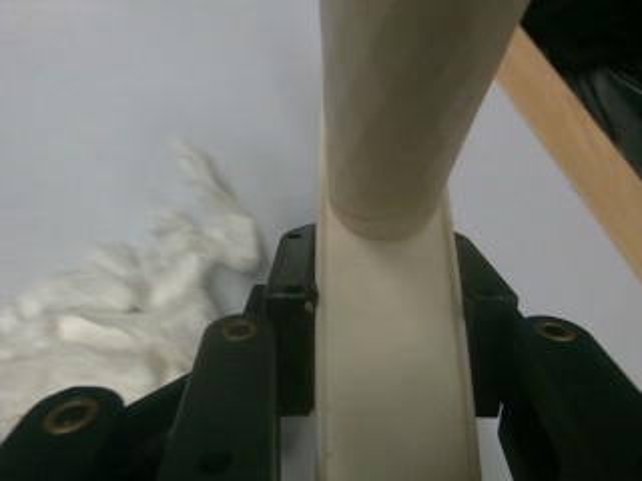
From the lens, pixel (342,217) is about 3.4 inches away.
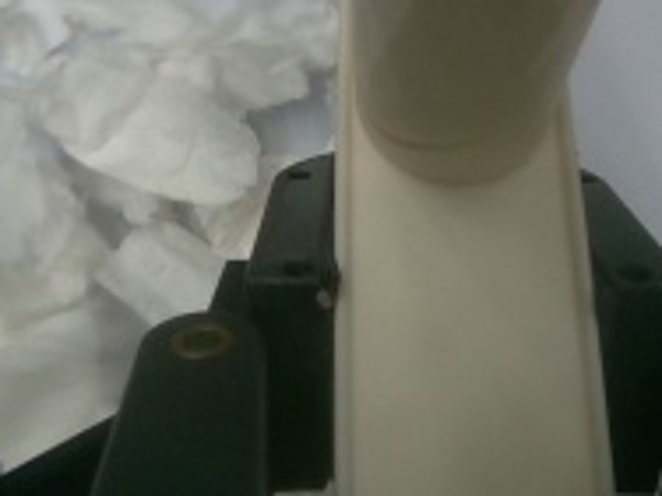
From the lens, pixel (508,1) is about 2.3 inches away.
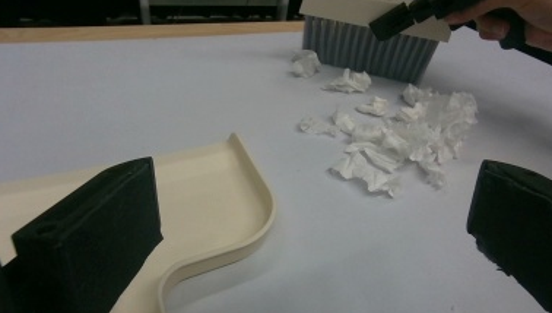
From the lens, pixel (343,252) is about 7.6 inches away.
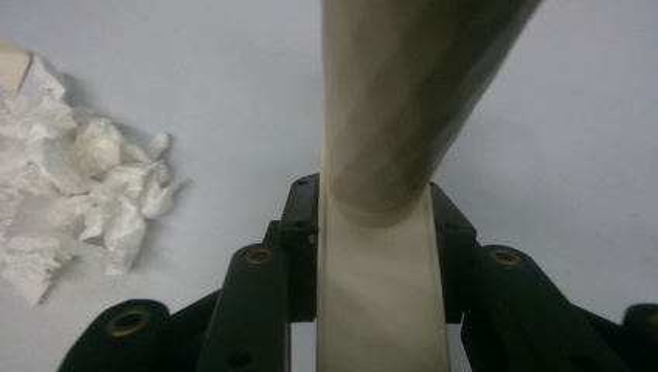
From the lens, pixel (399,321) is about 2.7 inches away.
